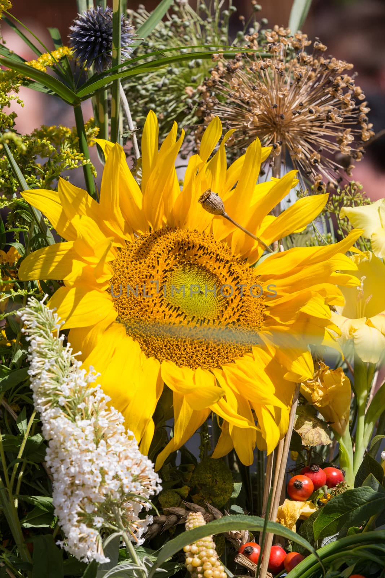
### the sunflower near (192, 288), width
around 195 millimetres

